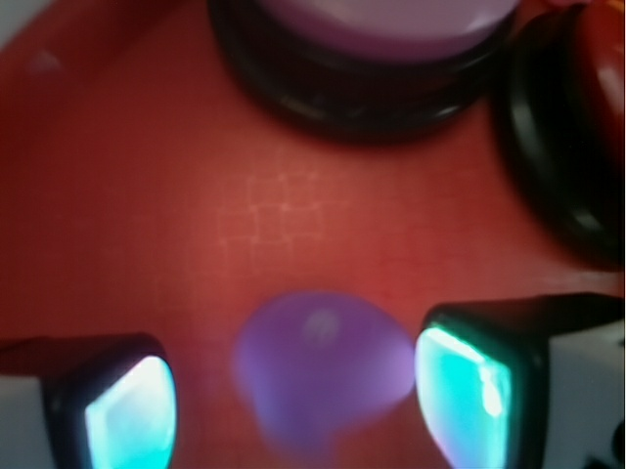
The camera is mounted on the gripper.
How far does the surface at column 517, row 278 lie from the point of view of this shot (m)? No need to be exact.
About 0.09 m from the camera.
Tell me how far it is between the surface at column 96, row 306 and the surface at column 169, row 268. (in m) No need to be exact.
About 0.02 m, straight-line.
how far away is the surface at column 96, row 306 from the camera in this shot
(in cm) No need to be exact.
It's roughly 8 cm from the lens.
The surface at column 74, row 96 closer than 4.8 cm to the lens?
no
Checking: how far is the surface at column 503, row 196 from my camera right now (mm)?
89 mm.
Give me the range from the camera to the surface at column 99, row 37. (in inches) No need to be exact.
Approximately 3 in.
